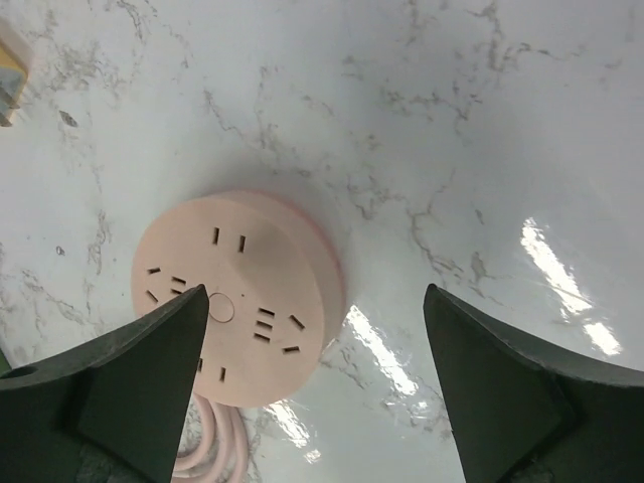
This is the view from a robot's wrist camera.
Input: The spot at pixel (42,283) or the spot at pixel (350,442), which one's closer?
Output: The spot at pixel (350,442)
Input: The spot at pixel (321,374) or the spot at pixel (321,41), which one's closer?
Output: The spot at pixel (321,41)
Input: Estimate, in the real 3D scene, the distance from the spot at pixel (350,442) to the spot at pixel (334,343). Roughly is fine. Write numbers in words.
Output: Six centimetres
Input: From the camera, how far is the spot at pixel (334,343)? Roughly is fine. Write numbers in words.
Output: Twenty centimetres
Input: Report the depth value at the spot at pixel (266,44). Roughly is fine. Write numbers in words.
Output: Seventeen centimetres
Input: What's the depth to the spot at pixel (239,155)? Roughly is fine. Write numbers in words.
Output: Nineteen centimetres
